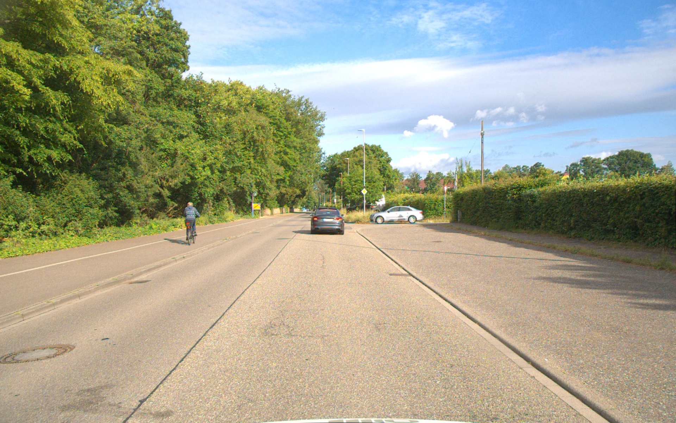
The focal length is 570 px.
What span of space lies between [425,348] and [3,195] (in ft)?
51.8

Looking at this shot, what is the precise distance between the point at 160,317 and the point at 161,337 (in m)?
1.49

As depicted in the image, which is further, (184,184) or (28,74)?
(184,184)

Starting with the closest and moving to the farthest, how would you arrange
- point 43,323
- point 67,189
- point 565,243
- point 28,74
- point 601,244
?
1. point 43,323
2. point 28,74
3. point 601,244
4. point 565,243
5. point 67,189

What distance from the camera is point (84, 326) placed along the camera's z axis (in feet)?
27.0

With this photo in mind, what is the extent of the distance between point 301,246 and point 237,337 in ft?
52.6

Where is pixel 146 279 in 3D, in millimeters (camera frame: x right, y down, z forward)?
(-4925, 1686, 14204)

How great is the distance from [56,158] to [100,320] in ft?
43.9

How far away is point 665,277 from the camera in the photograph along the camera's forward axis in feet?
37.3

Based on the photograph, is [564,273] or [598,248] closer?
[564,273]

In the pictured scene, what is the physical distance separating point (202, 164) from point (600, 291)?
113 ft

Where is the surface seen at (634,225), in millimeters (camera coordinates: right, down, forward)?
(8661, 499, 16936)

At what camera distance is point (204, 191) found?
3979 centimetres

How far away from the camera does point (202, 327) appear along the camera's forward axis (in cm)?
766

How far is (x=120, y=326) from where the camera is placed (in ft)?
25.8

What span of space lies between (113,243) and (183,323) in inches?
694

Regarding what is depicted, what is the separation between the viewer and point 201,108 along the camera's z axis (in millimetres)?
42072

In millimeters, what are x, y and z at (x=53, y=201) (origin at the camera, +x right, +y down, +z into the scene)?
(-10947, -219, 21436)

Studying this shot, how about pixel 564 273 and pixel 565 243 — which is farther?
pixel 565 243

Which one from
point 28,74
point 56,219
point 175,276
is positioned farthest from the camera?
point 56,219

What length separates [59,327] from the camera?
8209mm

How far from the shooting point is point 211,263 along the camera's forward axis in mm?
17394

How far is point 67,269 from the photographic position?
1457cm
